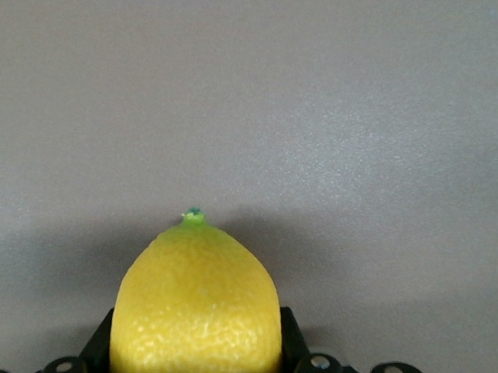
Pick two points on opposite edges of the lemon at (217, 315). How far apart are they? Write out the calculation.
Physical span ≈ 5.8 cm
Edges: (113, 315), (279, 315)
Span in pixels = 279 - 113 = 166 px
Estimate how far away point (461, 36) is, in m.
0.163
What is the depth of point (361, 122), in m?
0.165
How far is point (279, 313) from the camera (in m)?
0.141
